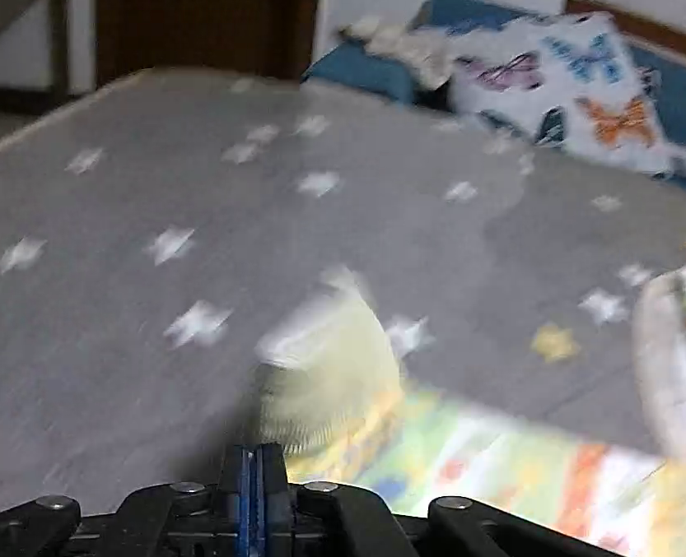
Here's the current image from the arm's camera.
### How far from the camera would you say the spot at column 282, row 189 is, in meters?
About 0.334 m.

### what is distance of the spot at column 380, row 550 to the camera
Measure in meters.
About 0.080 m.

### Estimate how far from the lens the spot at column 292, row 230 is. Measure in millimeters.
About 295 mm.

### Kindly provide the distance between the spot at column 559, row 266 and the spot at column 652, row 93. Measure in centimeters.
About 165.5 cm.

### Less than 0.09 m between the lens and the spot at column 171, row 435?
No.

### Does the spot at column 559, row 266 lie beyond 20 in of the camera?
No.

